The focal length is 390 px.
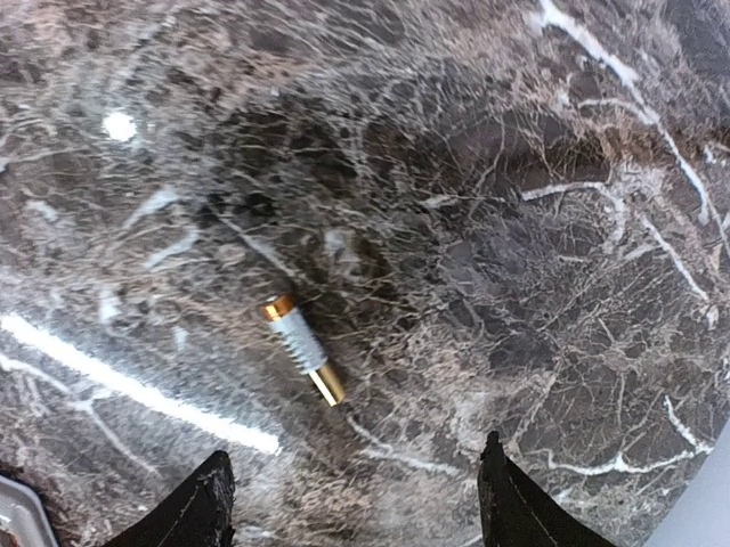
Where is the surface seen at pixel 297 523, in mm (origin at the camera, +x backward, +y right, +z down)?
(-152, -26, 113)

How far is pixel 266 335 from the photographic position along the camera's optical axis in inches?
5.24

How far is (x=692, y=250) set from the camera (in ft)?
0.489

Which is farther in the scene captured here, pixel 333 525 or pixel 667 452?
pixel 667 452

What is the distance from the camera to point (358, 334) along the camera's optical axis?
13.7cm

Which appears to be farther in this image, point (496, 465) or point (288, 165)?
point (288, 165)

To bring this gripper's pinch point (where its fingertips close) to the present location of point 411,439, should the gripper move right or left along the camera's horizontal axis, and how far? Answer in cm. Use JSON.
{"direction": "right", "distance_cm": 2.3}

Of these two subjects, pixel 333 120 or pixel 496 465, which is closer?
pixel 496 465

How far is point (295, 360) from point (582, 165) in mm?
132

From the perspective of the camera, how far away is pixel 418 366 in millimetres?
142

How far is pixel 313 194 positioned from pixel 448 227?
0.048 metres

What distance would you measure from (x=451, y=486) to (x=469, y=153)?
141 mm

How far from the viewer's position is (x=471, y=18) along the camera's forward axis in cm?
11.8

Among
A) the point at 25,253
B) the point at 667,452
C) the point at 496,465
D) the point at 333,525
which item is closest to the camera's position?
the point at 496,465

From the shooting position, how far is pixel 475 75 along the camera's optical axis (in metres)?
0.123

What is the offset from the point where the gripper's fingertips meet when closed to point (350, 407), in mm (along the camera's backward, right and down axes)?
(-48, -2, -2)

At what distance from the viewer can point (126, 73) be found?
10.9 centimetres

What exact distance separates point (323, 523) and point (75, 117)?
19.7cm

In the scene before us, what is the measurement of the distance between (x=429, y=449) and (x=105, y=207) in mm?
157

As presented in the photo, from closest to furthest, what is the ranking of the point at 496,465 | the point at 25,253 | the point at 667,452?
the point at 496,465
the point at 25,253
the point at 667,452

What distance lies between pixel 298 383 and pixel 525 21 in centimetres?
16.4

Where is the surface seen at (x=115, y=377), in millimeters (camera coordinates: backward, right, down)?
(-130, -93, 40)

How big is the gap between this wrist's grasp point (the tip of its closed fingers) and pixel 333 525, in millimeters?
88

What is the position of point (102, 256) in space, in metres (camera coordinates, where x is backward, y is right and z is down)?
(-0.121, -0.091, -0.006)

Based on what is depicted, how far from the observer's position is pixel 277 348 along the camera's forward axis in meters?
0.135

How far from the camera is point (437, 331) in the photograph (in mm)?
140

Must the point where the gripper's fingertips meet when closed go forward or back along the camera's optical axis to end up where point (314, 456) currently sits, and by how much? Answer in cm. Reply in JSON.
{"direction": "forward", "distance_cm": 5.1}
